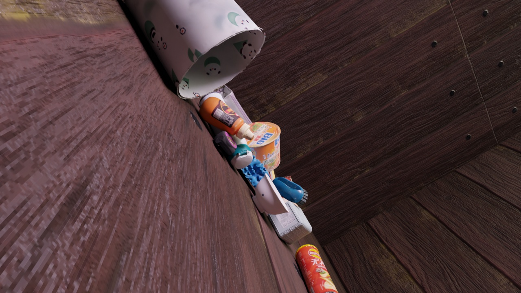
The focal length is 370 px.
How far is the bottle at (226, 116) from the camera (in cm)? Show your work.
Opposite edges: (208, 94), (251, 139)
True span parallel to the image plane: about 15.5 cm
Span in pixels = sqrt((251 - 208)^2 + (139 - 94)^2) = 62 px
Distance from the camera = focal length * true span / span in pixels = 370 * 15.5 / 62 = 92.5 cm
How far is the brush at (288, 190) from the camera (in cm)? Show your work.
Opposite edges: (272, 181), (307, 199)
True span parallel to the image plane: about 11.8 cm
Span in pixels = sqrt((307 - 272)^2 + (199 - 181)^2) = 39 px
Distance from the camera = focal length * true span / span in pixels = 370 * 11.8 / 39 = 111.9 cm
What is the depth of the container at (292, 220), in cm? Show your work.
Opposite edges: (286, 201), (306, 235)
True span parallel to the image plane: about 11.6 cm
Span in pixels = sqrt((306 - 286)^2 + (235 - 201)^2) = 39 px
Distance from the camera = focal length * true span / span in pixels = 370 * 11.6 / 39 = 110.1 cm
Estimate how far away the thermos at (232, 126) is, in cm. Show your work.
Opposite edges: (206, 94), (251, 162)
True span parallel to the image plane: about 21.6 cm
Span in pixels = sqrt((251 - 206)^2 + (162 - 94)^2) = 82 px
Distance from the camera = focal length * true span / span in pixels = 370 * 21.6 / 82 = 97.5 cm
